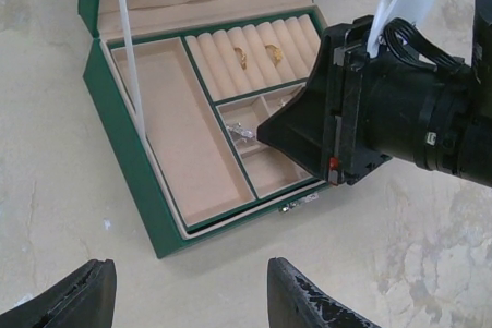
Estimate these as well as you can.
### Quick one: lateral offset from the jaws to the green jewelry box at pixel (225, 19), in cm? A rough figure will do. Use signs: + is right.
2

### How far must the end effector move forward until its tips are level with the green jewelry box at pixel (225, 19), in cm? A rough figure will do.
30

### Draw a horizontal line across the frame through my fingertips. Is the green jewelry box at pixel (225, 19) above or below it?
above

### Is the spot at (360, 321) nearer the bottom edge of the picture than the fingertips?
yes

